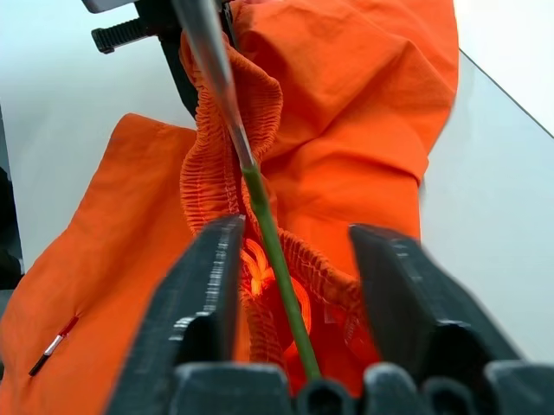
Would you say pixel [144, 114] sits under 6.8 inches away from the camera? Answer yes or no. no
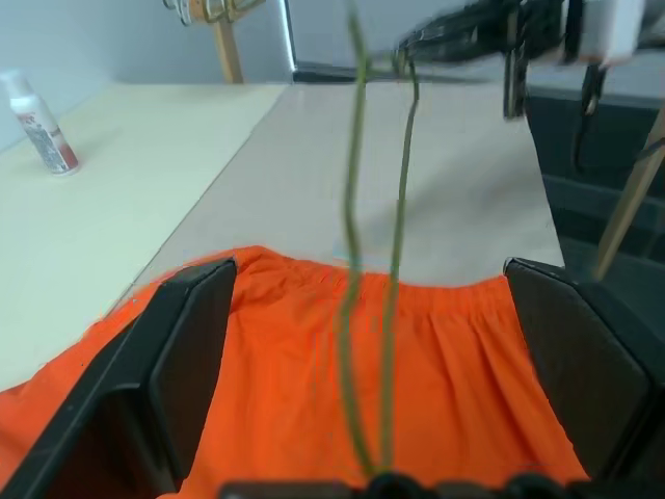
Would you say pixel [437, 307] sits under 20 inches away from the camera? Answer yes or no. yes
